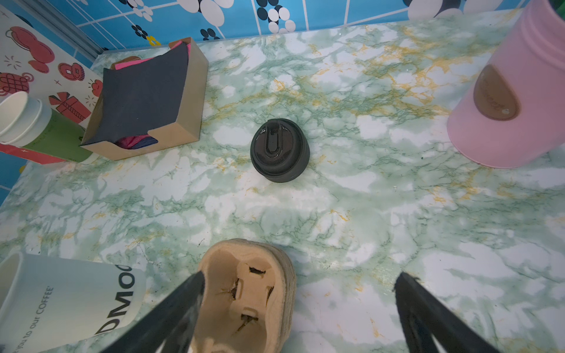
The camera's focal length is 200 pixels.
Q: up or down in the cam view to aim at the brown cup carrier at pixel 248,302
Reply in plain English.
A: To aim directly at the brown cup carrier at pixel 248,302, the end effector must shift, in its own camera frame, down.
Q: How big is the gap between the gripper tips and the black plastic lid at pixel 279,143? Reply in plain English.
A: Measured at the fingertips, my distance to the black plastic lid at pixel 279,143 is 8.5 inches.
Q: Align with the brown cup carrier at pixel 248,302: left or right? Reply in plain English.
A: Relative to the gripper, the brown cup carrier at pixel 248,302 is on the left.
Q: Ignoring left-right and up-down, how far ahead of the fingers along the gripper's pointing direction is the brown cup carrier at pixel 248,302? Reply in plain English.
A: Ignoring sideways offset, the brown cup carrier at pixel 248,302 is ahead of the fingertips along the gripper's axis by 3.1 inches.
